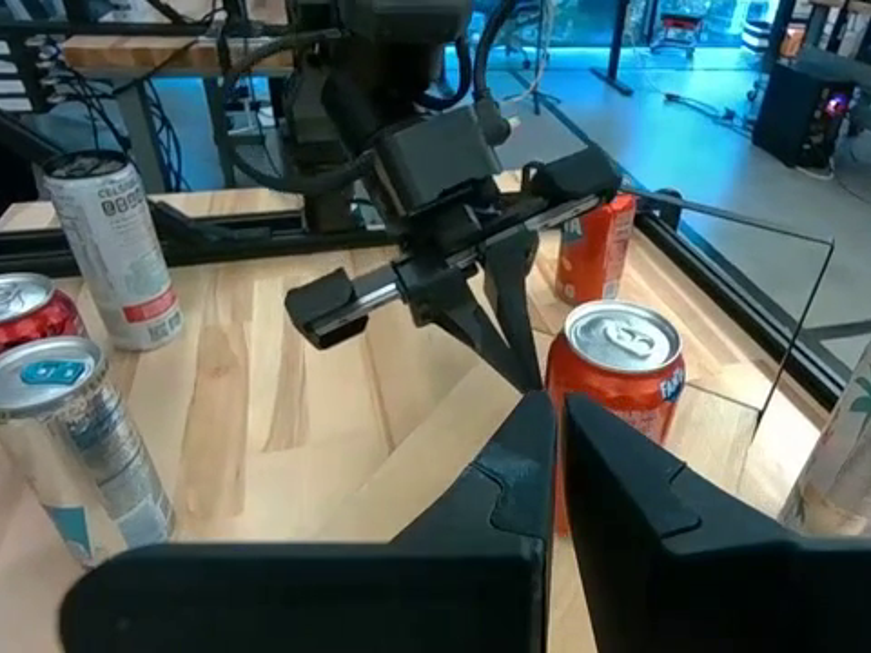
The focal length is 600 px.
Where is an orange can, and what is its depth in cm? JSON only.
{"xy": [597, 233], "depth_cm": 53.9}
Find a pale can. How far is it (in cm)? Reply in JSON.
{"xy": [93, 187], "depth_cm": 41.1}
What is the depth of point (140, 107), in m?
1.526
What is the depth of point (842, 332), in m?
2.080
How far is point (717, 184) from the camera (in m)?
3.153
